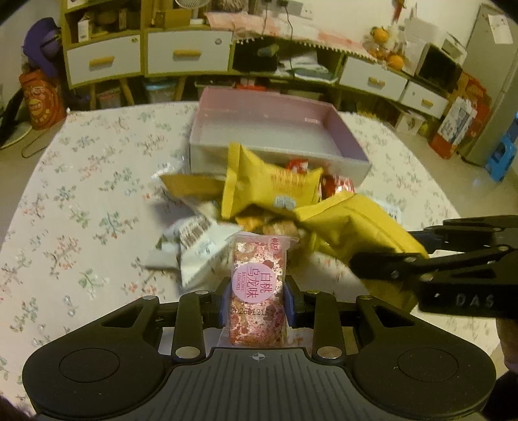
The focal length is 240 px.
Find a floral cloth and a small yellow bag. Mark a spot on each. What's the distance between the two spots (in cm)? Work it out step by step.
Floral cloth: pixel (92, 212), depth ≈ 24.5 cm
Small yellow bag: pixel (254, 181), depth ≈ 22.3 cm
Offset across the image ≈ 20.1 cm
Depth offset = 24.5 - 22.3 = 2.2 cm
Total distance = sqrt(offset across the image^2 + depth offset^2) = sqrt(20.1^2 + 2.2^2) = 20.2 cm
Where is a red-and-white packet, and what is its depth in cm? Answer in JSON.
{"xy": [256, 317], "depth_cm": 12.9}
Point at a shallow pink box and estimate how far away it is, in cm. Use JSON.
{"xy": [283, 127], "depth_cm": 41.8}
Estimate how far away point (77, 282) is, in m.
0.190
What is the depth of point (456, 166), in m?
1.333
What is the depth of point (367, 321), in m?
0.074
